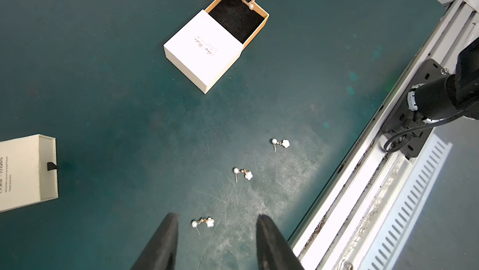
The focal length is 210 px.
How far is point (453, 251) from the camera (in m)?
0.33
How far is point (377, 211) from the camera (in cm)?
32.7
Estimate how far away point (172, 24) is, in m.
0.37
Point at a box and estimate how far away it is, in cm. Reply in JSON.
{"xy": [11, 178], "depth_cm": 25.0}
